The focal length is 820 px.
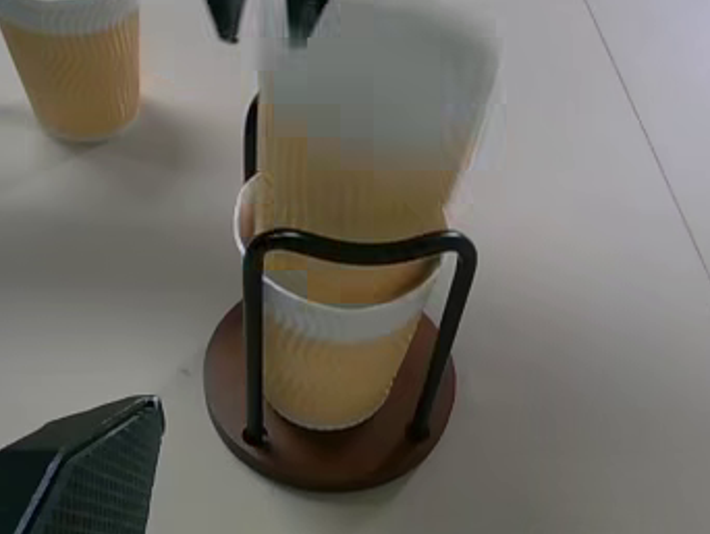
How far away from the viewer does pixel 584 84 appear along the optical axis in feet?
1.695

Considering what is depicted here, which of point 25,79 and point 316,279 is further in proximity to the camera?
point 25,79

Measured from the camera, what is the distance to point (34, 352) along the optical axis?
34.6 centimetres

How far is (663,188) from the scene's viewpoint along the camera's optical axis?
1.506 ft

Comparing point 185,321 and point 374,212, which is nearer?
point 374,212

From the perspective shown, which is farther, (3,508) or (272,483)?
(272,483)

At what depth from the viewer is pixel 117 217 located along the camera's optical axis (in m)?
0.402

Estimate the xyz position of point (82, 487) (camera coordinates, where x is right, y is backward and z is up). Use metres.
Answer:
(-0.026, -0.075, -0.021)

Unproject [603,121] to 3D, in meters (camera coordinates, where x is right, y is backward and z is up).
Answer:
(0.148, -0.493, 0.086)

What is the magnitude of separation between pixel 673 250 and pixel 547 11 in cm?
21.9

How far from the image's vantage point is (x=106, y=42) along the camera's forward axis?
1.305ft

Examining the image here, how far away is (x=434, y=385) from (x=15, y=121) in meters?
0.280

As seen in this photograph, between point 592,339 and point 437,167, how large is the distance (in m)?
0.182

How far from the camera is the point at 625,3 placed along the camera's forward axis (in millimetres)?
589

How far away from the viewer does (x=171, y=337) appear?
357mm

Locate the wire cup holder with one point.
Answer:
(331, 443)

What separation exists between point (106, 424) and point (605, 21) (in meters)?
0.553

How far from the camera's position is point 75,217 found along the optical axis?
399 millimetres
